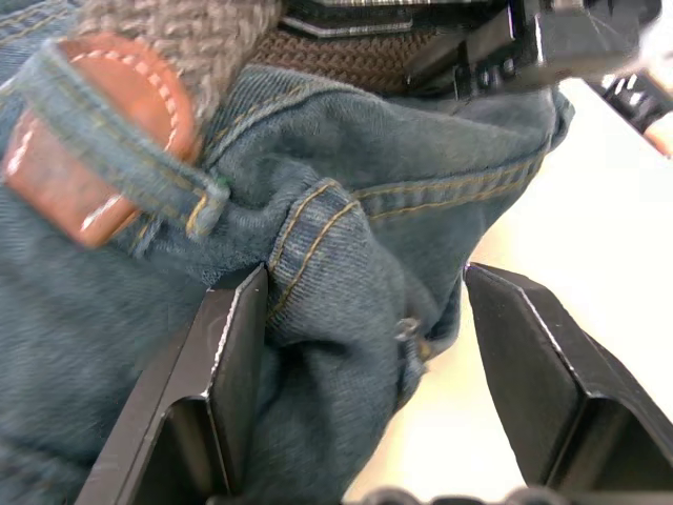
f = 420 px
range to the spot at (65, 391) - 2.9 inches
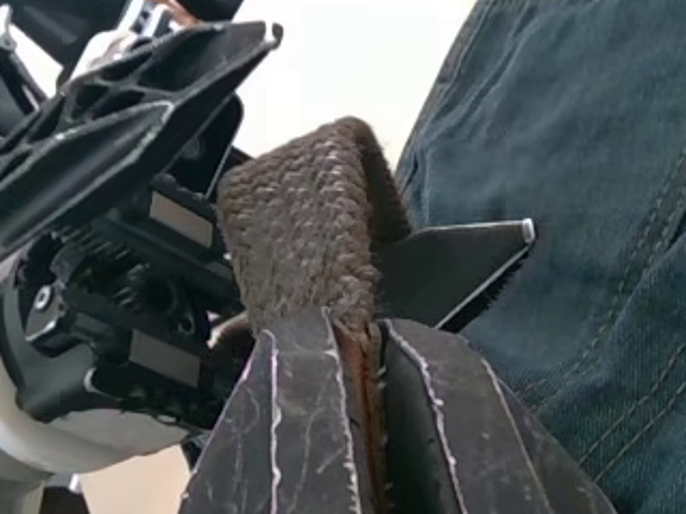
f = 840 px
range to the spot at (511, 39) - 14.7 inches
